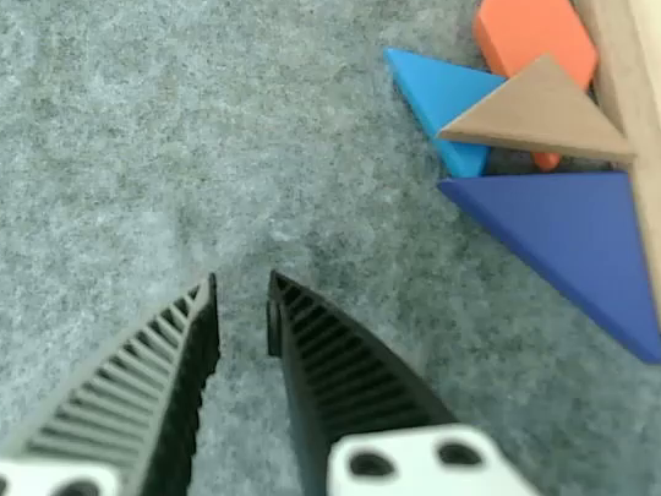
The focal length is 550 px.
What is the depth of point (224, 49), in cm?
16.8
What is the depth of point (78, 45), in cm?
17.2
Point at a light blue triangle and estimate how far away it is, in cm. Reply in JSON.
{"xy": [435, 92], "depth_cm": 15.2}
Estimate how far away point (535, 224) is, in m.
0.141
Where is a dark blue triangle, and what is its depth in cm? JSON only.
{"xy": [571, 233], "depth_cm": 14.0}
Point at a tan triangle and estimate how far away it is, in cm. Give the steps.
Position in the image: (539, 115)
Endpoints: (535, 151), (549, 56)
Size in pixels = √((549 - 535)² + (151 - 56)²) = 96 px
True size ≈ 2.7 cm
Depth = focal length · true size / size in pixels = 550 · 2.7 / 96 = 15.5 cm
